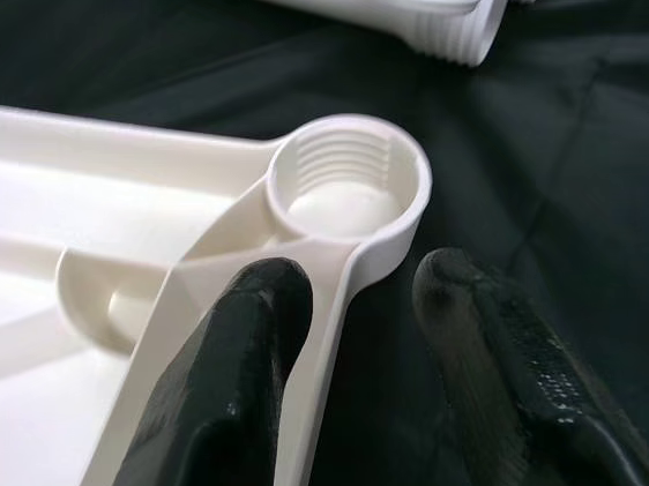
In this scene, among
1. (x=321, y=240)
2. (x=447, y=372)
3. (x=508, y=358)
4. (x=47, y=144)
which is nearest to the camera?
(x=508, y=358)

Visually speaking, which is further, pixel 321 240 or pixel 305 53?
pixel 305 53

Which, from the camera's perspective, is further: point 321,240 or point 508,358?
point 321,240

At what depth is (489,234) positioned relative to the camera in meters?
0.172

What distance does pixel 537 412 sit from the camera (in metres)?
0.056

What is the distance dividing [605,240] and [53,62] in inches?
10.87

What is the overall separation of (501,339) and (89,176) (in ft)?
0.579

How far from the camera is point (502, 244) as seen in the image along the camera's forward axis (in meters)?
0.170

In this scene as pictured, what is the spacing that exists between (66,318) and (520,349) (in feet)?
0.442

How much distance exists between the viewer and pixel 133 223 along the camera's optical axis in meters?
0.172

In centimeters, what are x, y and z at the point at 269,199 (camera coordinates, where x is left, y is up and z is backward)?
(1.9, 1.5, -16.3)

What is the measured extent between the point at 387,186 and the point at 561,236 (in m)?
0.065

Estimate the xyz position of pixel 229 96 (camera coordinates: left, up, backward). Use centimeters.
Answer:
(4.5, 7.0, -22.1)

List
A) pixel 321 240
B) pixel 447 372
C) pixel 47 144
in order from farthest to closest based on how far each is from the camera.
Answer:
pixel 47 144 > pixel 321 240 > pixel 447 372

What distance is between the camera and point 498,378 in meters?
0.063

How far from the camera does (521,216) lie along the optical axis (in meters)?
0.176

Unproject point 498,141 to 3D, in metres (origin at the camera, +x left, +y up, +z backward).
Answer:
(-0.073, 0.043, -0.197)

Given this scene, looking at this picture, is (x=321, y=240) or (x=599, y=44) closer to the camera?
(x=321, y=240)

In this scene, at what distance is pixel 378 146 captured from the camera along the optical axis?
170 mm

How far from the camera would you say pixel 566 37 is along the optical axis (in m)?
0.234

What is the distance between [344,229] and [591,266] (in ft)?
0.284

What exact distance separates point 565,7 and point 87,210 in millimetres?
254

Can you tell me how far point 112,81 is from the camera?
236 mm
